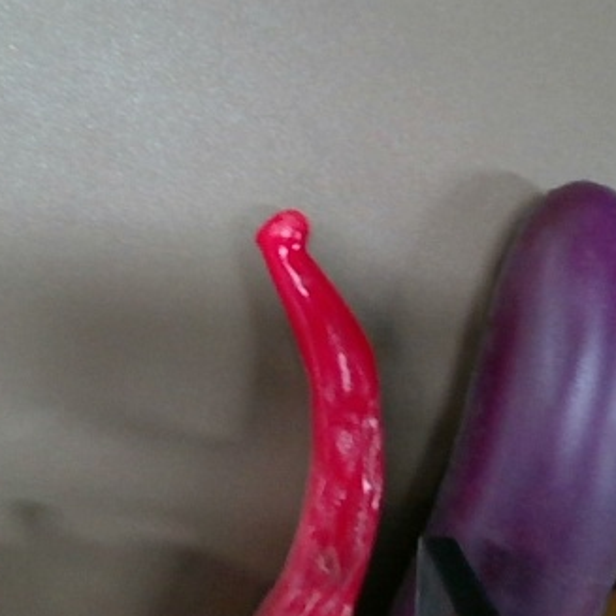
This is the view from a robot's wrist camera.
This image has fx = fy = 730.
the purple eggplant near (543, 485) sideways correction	0.07 m to the right
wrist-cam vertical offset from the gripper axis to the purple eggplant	0.02 m up
